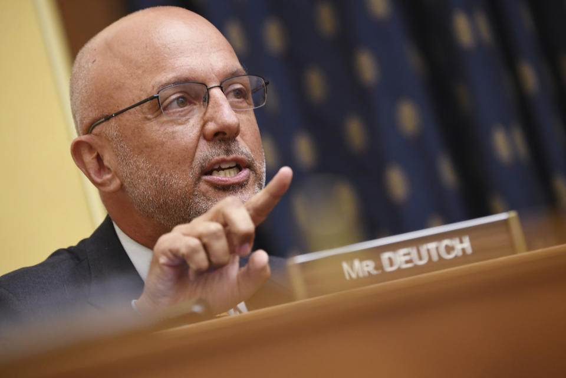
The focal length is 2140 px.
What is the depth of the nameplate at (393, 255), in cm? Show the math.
Opposite edges: (289, 280), (522, 231)
True span ≈ 25.6 cm
Span in pixels = √((522 - 289)² + (280 - 231)²) = 238 px
Distance = focal length × true span / span in pixels = 2140 × 25.6 / 238 = 230.2 cm
